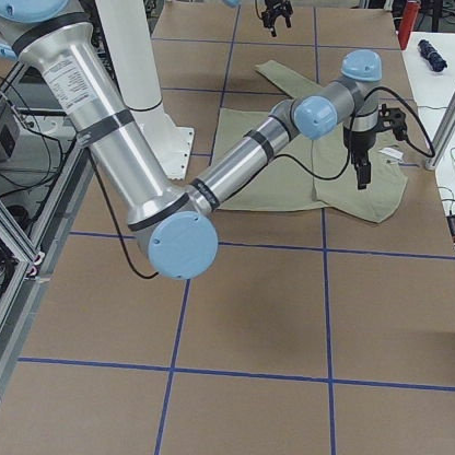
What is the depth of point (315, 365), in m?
1.03
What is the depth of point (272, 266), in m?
1.20
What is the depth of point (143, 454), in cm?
90.9
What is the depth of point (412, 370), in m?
1.02
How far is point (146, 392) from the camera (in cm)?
99.0
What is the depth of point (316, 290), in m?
1.15
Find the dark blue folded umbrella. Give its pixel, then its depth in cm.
(435, 58), 199.5 cm
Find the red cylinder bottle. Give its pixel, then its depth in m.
(409, 16), 1.971 m
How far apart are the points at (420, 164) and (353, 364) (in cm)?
80.6
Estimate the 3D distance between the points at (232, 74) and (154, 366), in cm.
133.0
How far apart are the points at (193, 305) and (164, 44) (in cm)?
143.3
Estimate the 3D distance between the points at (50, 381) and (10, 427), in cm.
12.5
